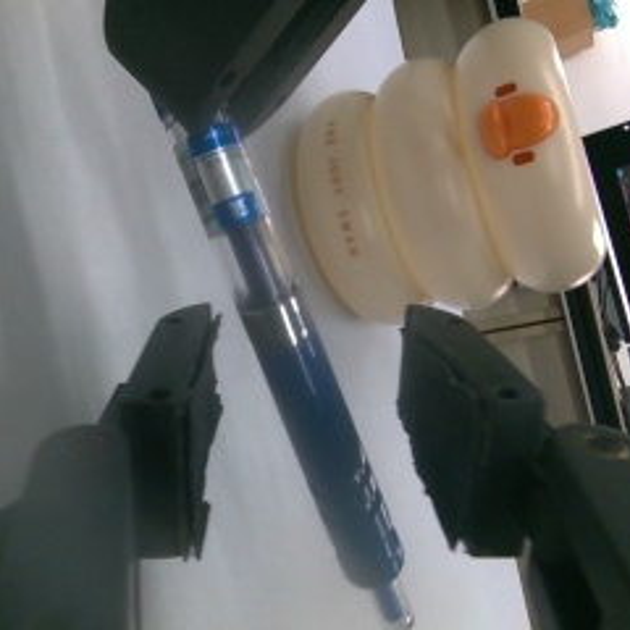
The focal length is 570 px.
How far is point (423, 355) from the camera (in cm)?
8.6
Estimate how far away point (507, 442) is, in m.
0.070
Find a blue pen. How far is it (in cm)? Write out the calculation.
Pixel: (211, 156)
Edge pixels: (265, 376), (324, 353)
Size in pixels = √((324 - 265)² + (376 - 353)²) = 63 px
True size ≈ 1.0 cm
Depth = focal length · true size / size in pixels = 570 · 1.0 / 63 = 9.0 cm
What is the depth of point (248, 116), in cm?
10.1
